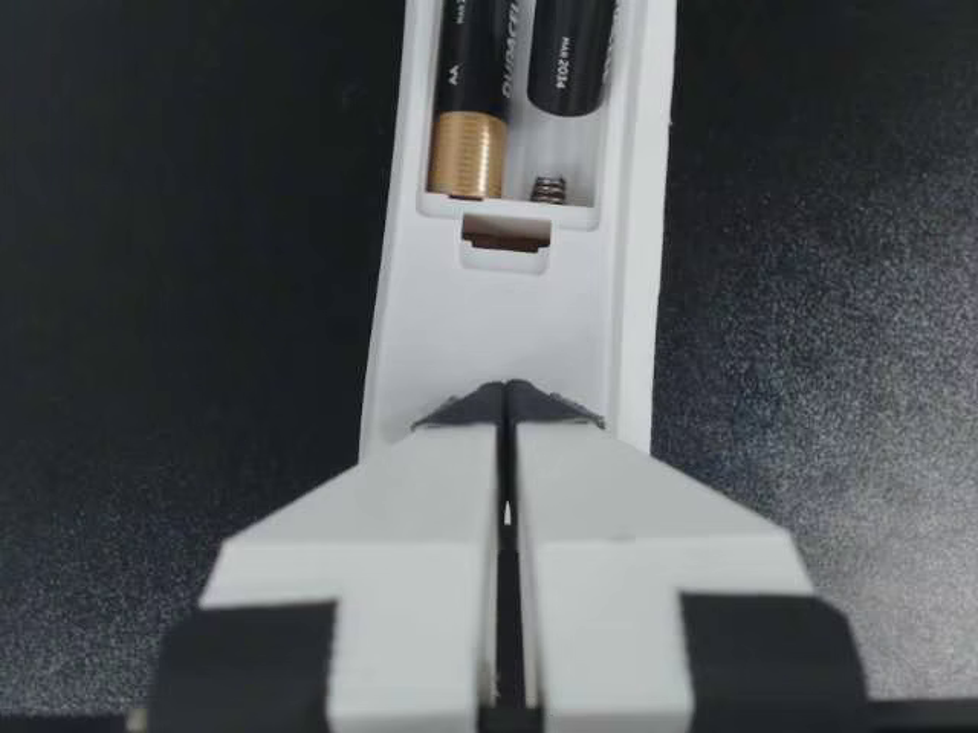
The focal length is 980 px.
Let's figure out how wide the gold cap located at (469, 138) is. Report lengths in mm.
13 mm
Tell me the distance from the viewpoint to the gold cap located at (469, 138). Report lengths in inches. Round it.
7 in
